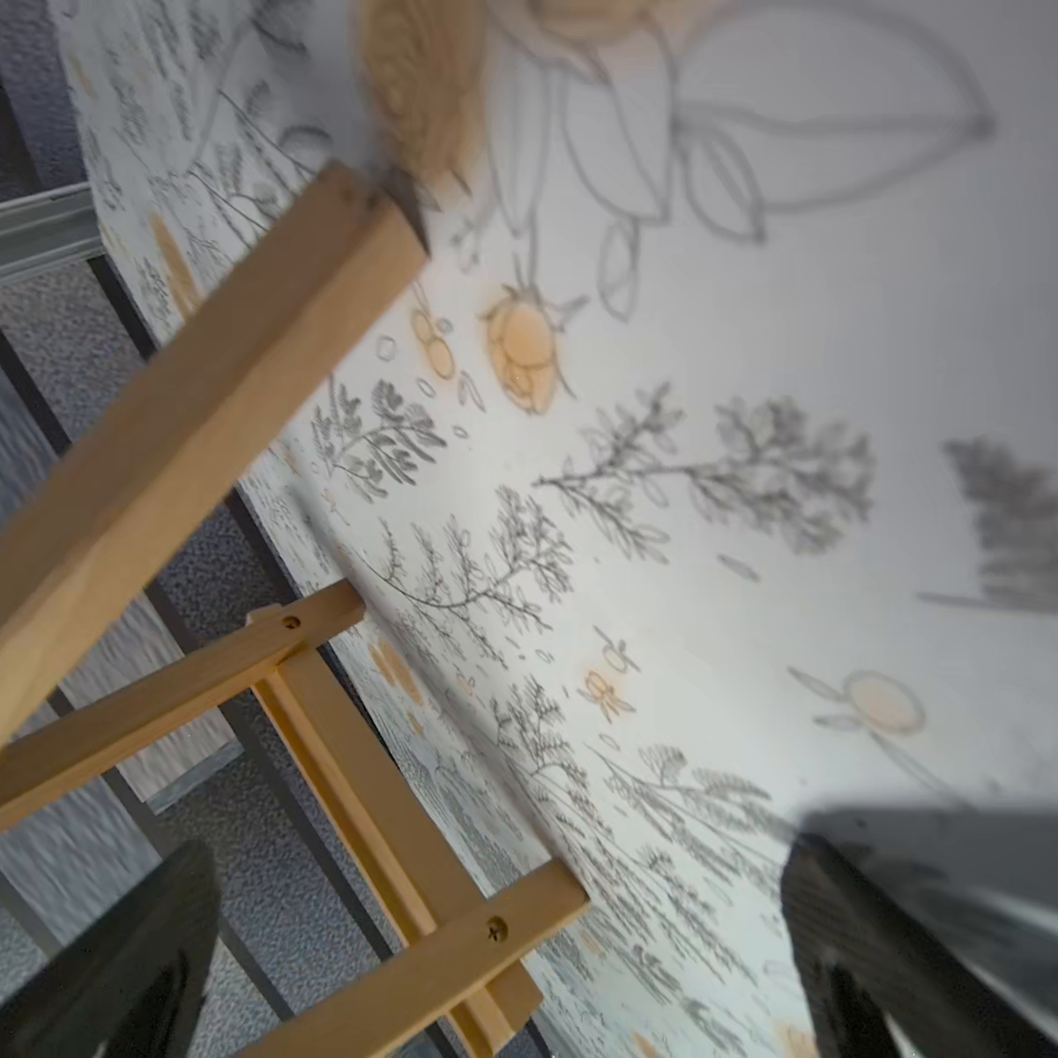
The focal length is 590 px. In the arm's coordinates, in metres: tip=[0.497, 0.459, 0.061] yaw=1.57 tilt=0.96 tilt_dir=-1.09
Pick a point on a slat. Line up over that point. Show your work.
Slat: pixel (143, 479)
Where the gripper would land: (675, 708)
Gap right in the image ≈ -0.069 m
Gap up in the image ≈ 0.040 m
Image right, in the arm's axes = (cos(yaw), sin(yaw)) = (cos(1.57), sin(1.57)) = (0.001, 1.000)
Image up, in the arm's axes = (-sin(yaw), cos(yaw)) = (-1.000, 0.001)
Move = gap right × image right + gap up × image up = -0.069 × (0.001, 1.000) + 0.040 × (-1.000, 0.001) = (-0.040, -0.069) m
New position = tip + move = (0.497, 0.459) + (-0.040, -0.069) = (0.457, 0.390) m
Length of the move = √((-0.040)² + (-0.069)²) = 0.080 m
Lined up already (within 0.02 m)? 0.080 ≥ 0.02, so no
